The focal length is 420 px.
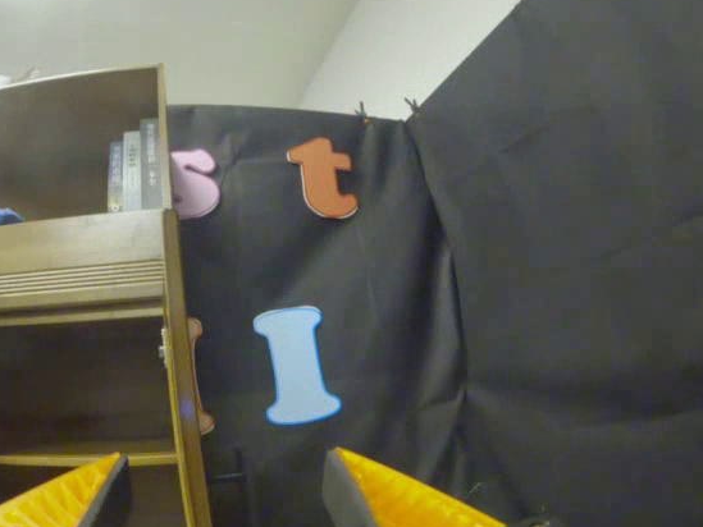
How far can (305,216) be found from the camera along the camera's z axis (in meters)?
1.060

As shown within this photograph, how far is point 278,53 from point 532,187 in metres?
1.786

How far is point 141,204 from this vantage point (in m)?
0.597

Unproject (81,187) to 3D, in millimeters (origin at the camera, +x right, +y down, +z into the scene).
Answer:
(-667, -237, 861)

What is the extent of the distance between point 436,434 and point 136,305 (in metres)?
0.820

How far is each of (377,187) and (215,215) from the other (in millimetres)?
481

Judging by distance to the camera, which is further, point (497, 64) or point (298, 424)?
point (497, 64)

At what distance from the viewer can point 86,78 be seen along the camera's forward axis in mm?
640

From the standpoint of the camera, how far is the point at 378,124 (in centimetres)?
131.3

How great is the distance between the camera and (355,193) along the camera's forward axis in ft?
3.812

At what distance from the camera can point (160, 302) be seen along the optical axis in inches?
19.09

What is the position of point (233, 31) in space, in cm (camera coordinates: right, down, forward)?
(-50.7, -141.3, 179.9)

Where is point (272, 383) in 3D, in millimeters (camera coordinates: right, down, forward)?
(-165, 298, 855)

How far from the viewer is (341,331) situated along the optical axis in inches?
37.86

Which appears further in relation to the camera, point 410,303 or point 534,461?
point 410,303

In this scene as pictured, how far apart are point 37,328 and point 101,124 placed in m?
0.616

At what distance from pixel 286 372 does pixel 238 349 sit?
0.122 m

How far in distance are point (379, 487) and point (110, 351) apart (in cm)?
76.8

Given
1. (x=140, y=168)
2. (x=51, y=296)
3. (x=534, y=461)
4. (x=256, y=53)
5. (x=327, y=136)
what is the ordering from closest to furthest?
(x=51, y=296) → (x=140, y=168) → (x=534, y=461) → (x=327, y=136) → (x=256, y=53)

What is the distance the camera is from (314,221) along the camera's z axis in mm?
1066

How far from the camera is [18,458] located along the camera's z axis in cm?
34.3

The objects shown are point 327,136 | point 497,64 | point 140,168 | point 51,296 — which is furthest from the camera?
point 327,136
